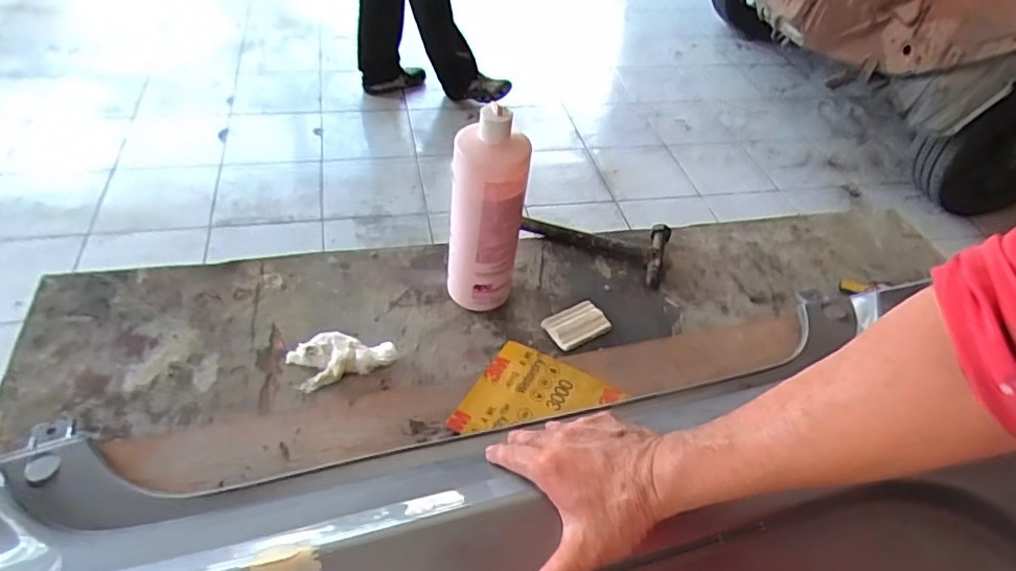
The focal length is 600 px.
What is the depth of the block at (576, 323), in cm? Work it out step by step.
Edges: (551, 339), (603, 312)
Actual size ≈ 7.1 cm
Apparent size = √((603 - 551)² + (339 - 312)²) = 59 px
Depth = focal length × actual size / apparent size = 600 × 7.1 / 59 = 72.2 cm
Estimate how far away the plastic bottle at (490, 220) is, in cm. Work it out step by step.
Edges: (497, 103), (474, 311)
Actual size ≈ 23.3 cm
Apparent size = √((497 - 474)² + (311 - 103)²) = 209 px
Depth = focal length × actual size / apparent size = 600 × 23.3 / 209 = 66.9 cm
